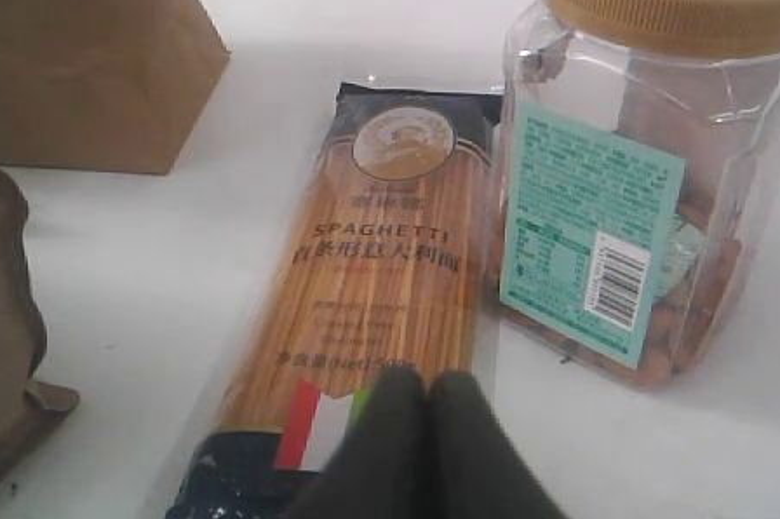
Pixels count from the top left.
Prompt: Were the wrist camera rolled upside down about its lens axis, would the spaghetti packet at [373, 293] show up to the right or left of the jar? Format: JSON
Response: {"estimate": "right"}

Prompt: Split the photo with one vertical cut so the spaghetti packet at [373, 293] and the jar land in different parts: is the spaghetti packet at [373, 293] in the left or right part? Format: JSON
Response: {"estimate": "left"}

